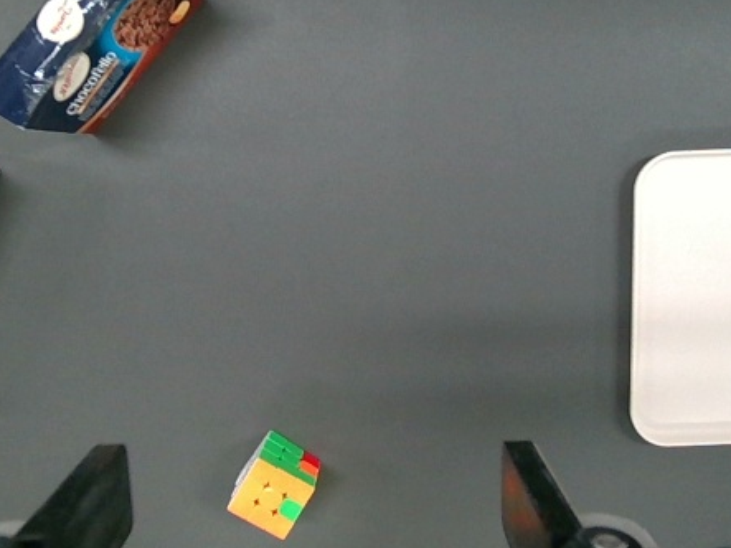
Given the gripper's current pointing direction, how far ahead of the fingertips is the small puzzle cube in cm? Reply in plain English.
34.0 centimeters along the approach axis.
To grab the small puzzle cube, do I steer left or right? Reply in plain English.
Left, I think.
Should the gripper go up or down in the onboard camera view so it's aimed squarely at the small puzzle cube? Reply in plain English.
Looks like down.
